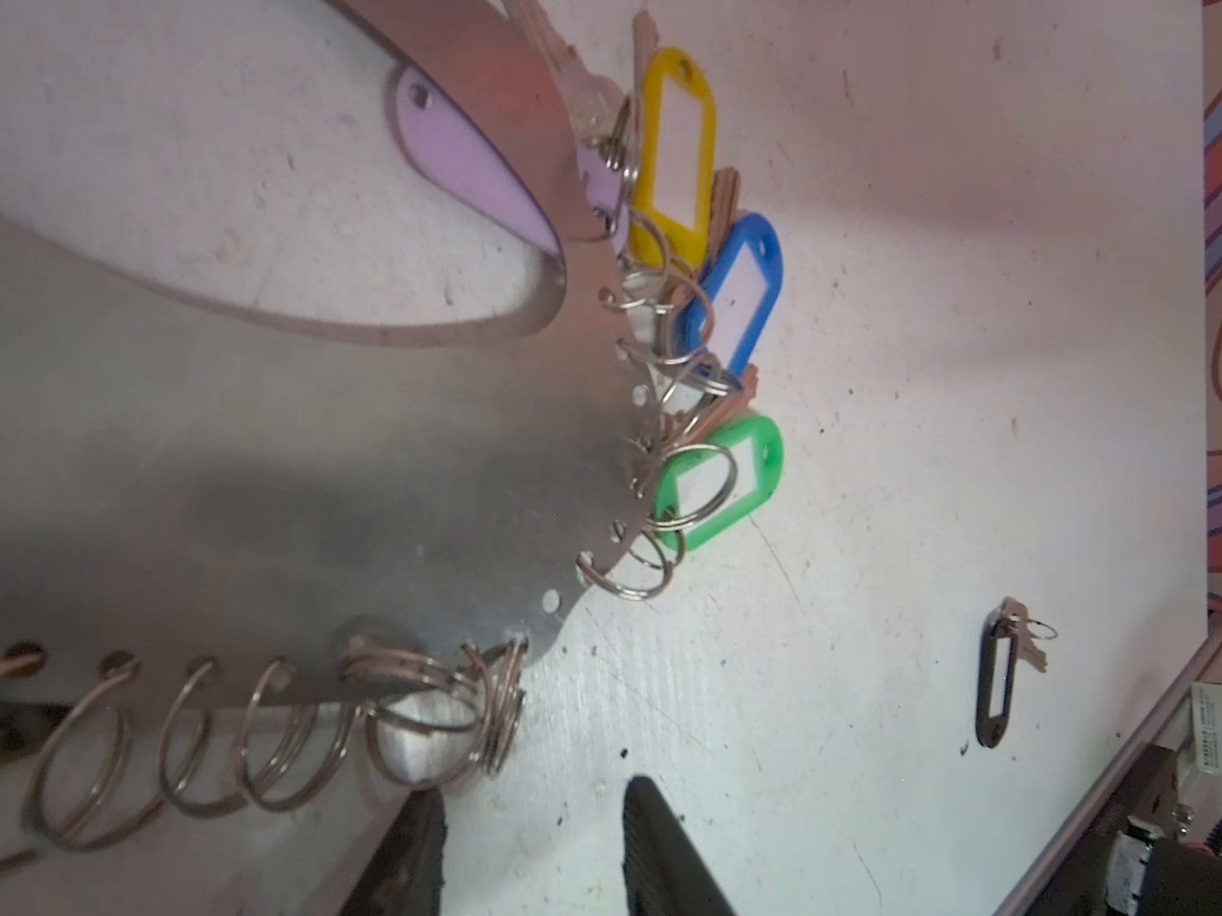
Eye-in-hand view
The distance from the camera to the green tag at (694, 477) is 135 millimeters.
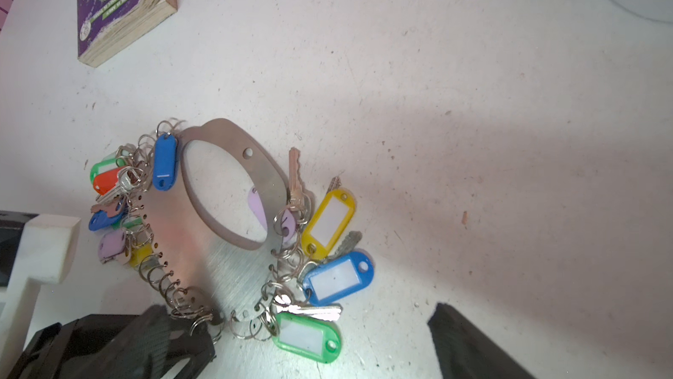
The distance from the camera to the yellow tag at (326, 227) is 196 millimeters.
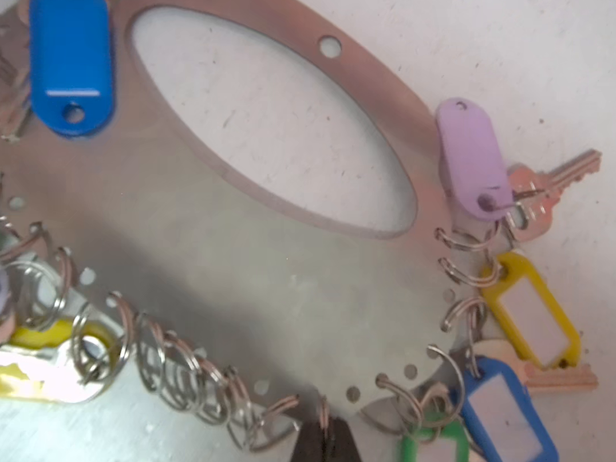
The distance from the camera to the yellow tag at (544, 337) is 140 millimeters.
